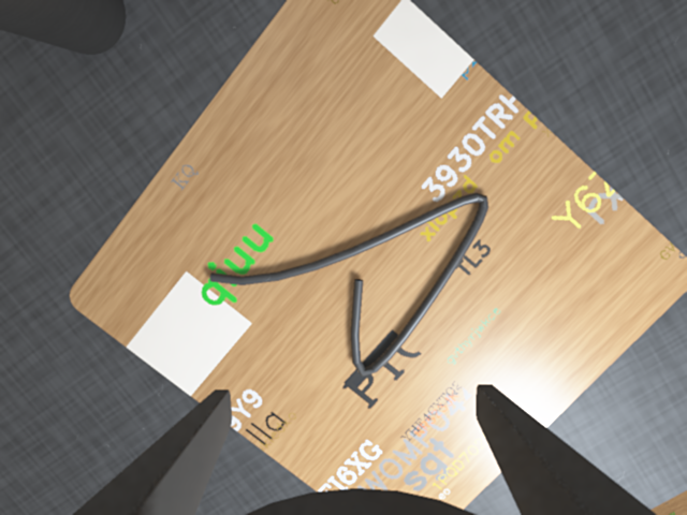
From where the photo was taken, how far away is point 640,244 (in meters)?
0.28

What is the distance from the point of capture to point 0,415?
1.016 feet

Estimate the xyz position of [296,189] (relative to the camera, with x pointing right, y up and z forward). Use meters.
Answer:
(-0.031, 0.045, 0.278)

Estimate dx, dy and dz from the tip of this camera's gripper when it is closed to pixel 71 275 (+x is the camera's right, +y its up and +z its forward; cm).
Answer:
(-18.9, 3.8, 14.5)

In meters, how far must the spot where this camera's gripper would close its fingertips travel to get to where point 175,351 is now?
0.20

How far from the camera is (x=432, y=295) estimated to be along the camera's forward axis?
283 mm

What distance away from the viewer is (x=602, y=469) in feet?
1.01

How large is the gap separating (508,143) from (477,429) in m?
0.20

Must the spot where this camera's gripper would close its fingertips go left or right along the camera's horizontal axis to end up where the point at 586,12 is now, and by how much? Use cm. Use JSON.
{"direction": "right", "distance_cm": 14.4}

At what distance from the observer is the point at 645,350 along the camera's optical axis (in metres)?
0.29

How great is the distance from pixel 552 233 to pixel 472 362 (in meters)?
0.10

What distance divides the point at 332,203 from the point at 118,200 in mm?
141

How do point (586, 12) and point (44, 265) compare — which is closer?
point (586, 12)

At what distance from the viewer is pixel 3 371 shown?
0.30m

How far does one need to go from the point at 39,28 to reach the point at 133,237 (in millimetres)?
126

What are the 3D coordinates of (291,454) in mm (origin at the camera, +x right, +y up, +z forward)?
(-38, -144, 311)

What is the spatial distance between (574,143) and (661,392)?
0.18 metres

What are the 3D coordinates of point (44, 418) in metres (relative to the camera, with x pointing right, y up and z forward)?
(-0.217, -0.117, 0.310)

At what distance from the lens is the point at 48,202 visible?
11.13 inches

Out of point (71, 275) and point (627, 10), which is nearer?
point (627, 10)

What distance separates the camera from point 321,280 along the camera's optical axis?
0.29 m

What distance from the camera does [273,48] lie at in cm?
26.4

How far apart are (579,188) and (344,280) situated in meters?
0.16

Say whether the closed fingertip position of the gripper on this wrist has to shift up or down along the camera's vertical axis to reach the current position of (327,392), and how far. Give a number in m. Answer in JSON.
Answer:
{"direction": "down", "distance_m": 0.046}
